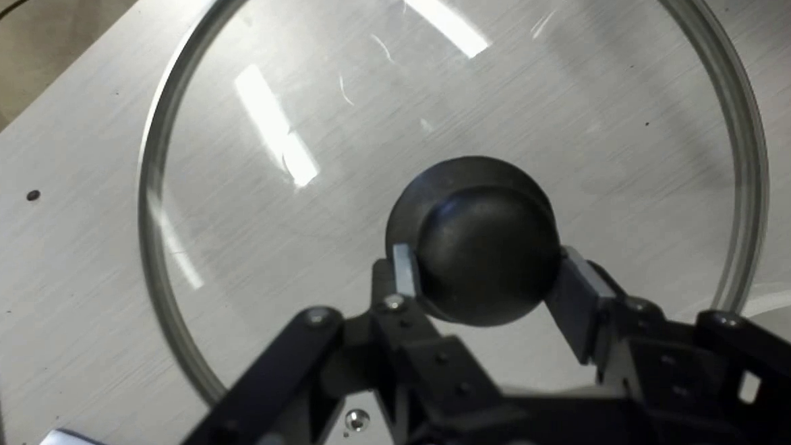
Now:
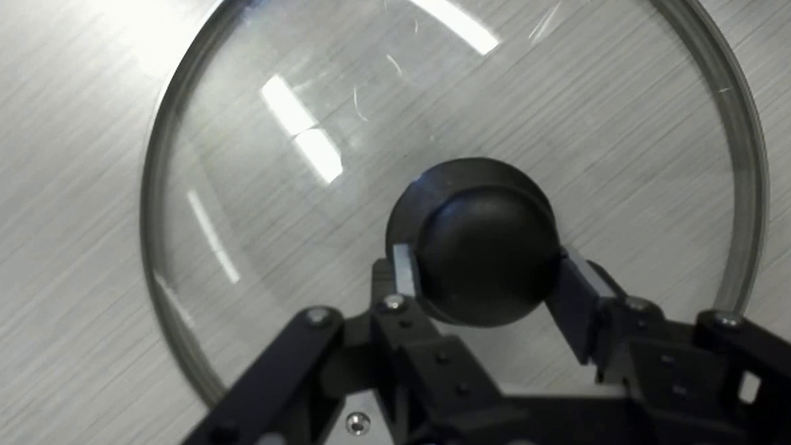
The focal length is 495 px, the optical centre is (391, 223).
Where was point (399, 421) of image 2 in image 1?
on the gripper
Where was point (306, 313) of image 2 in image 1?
on the gripper
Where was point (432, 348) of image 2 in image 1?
on the gripper
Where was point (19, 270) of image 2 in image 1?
[190, 191]
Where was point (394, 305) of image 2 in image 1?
on the gripper
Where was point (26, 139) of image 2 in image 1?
[197, 125]
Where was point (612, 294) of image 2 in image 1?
on the gripper
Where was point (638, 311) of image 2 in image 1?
on the gripper
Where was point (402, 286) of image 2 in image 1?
on the gripper
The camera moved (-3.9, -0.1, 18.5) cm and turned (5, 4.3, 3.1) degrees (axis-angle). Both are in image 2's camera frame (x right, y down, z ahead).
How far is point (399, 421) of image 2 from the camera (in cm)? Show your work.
Match in image 1: it moves with the camera, so can't triangulate
Estimated depth ≈ 11.2 cm
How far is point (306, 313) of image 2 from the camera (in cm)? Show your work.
Match in image 1: it moves with the camera, so can't triangulate
Estimated depth ≈ 11.8 cm
